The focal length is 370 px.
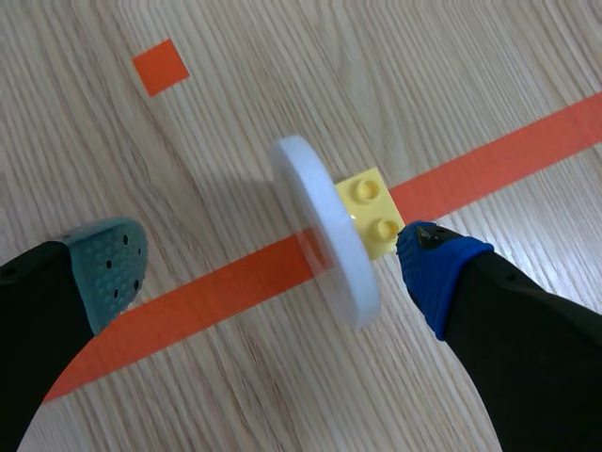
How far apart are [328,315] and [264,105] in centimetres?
9.9

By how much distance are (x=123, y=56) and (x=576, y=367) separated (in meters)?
0.198

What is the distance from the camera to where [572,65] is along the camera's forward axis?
17.5cm

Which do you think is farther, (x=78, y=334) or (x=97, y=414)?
(x=97, y=414)

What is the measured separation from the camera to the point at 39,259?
85mm

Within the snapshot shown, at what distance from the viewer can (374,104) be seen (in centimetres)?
17.0

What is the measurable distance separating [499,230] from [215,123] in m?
0.138

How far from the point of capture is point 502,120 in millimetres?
171

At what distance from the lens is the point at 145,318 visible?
6.23 inches

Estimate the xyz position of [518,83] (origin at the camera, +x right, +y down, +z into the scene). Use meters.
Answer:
(0.101, -0.067, 0.173)

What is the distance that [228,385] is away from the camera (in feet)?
0.513

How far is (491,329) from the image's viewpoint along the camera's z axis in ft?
0.274

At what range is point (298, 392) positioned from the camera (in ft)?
0.515

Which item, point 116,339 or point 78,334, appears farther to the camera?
point 116,339

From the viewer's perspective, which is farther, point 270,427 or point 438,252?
point 270,427

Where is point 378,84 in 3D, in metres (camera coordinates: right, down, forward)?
(0.034, -0.065, 0.171)

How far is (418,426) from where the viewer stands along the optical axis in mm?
157

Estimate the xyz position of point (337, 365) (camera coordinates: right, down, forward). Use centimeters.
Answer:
(1.3, 6.1, 15.8)

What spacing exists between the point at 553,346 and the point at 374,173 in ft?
0.359

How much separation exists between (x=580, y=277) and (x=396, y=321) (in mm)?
87

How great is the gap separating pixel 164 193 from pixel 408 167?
111 millimetres
